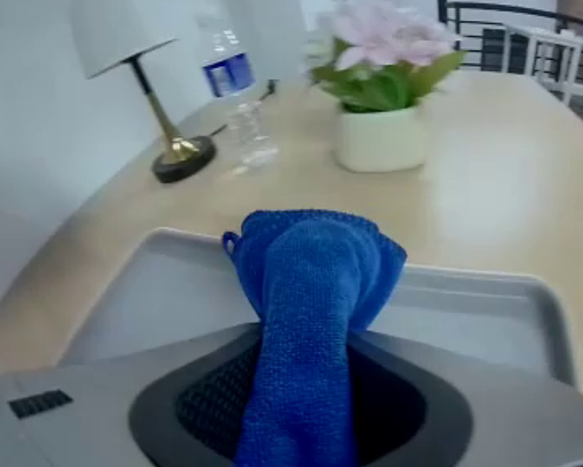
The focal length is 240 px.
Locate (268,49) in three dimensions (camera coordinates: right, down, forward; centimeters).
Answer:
(-11.7, -81.5, 91.0)

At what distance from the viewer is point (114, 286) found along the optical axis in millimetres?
230

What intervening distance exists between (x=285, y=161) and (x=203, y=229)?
0.158 meters

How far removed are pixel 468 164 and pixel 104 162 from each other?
72.0 centimetres

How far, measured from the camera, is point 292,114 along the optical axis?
48.8 centimetres

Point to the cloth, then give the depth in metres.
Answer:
(308,313), 0.089 metres

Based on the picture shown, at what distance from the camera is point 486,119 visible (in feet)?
1.034

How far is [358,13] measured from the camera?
6.43 inches

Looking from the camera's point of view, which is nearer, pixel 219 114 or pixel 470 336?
pixel 470 336

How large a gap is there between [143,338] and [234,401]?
169 mm

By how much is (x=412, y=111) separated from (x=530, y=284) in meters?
0.208

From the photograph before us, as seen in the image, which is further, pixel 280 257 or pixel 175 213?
pixel 175 213

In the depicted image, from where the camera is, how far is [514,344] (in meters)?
0.119

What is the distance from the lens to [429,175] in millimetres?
261

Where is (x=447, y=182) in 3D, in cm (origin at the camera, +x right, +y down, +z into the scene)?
(18.1, -5.6, 24.5)

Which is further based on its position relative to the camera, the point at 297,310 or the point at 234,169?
the point at 234,169

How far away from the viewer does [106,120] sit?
47.4 centimetres

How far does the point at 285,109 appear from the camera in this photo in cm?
52.1
